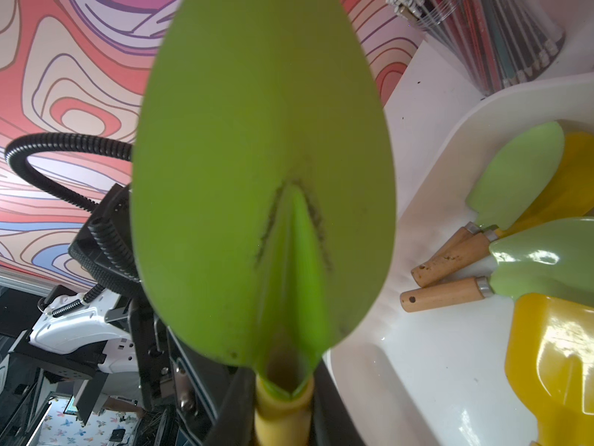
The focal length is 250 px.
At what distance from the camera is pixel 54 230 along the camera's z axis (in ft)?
1.833

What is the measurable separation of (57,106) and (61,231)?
0.270 m

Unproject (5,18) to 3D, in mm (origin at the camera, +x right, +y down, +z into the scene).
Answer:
(-502, -328, 397)

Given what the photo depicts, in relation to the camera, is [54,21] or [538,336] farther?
[54,21]

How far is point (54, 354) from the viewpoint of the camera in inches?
12.68

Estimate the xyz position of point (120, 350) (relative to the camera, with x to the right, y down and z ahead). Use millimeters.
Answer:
(-276, 185, 372)

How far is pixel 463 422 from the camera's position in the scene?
0.797 feet

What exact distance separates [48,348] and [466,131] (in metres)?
0.575

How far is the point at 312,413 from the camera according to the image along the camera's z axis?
71mm

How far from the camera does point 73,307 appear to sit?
0.947 feet

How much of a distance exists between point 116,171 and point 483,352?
0.689m

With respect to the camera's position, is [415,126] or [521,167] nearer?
[521,167]

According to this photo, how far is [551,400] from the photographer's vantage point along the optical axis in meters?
0.190

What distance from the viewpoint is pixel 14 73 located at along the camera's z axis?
428 millimetres

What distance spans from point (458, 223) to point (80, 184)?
2.377 feet

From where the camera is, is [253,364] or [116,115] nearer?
[253,364]

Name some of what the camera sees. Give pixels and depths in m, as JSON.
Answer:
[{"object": "shiny yellow scoop", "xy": [573, 367], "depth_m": 0.186}]

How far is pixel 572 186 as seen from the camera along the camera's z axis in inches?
9.16
